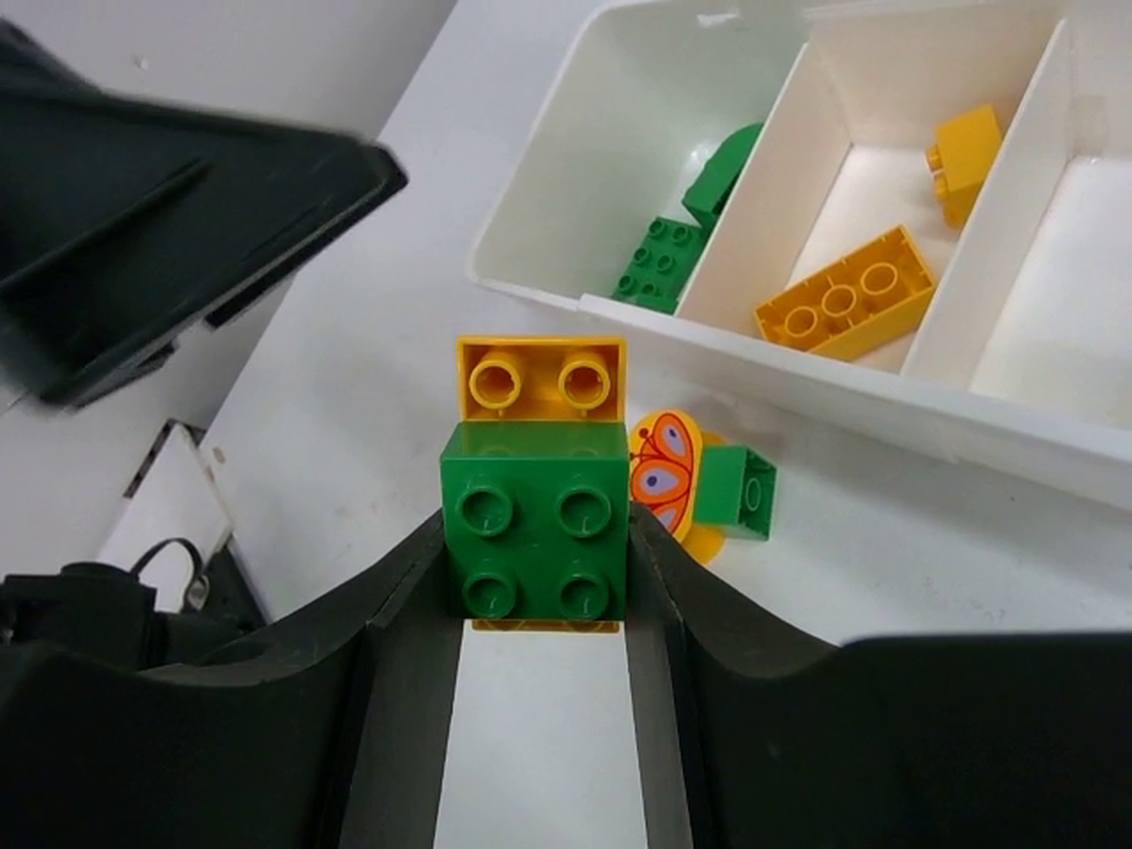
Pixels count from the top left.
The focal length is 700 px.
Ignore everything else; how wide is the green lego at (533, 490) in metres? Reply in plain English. Somewhere near 0.03 m.
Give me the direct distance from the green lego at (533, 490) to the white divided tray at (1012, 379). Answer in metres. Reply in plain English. I get 0.21 m.
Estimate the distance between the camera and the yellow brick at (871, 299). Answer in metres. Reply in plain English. Close to 0.26 m.
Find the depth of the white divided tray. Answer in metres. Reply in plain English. About 0.24 m.
